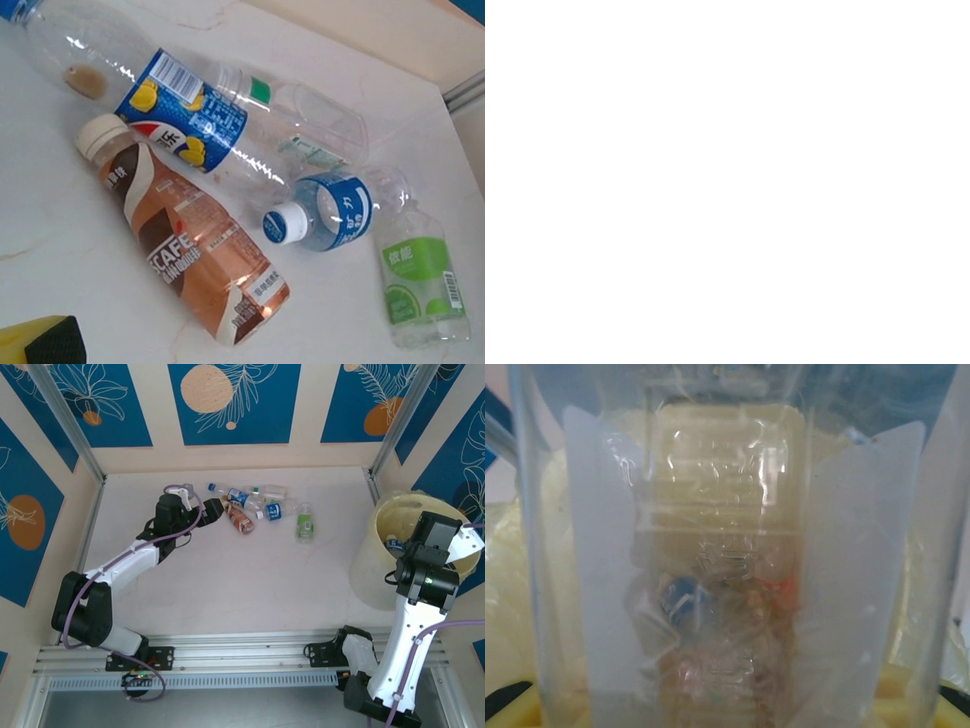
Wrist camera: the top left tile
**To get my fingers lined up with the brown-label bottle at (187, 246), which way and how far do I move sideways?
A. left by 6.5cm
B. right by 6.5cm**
A

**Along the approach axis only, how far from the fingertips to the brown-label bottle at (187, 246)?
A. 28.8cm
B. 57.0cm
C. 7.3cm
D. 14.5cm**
D

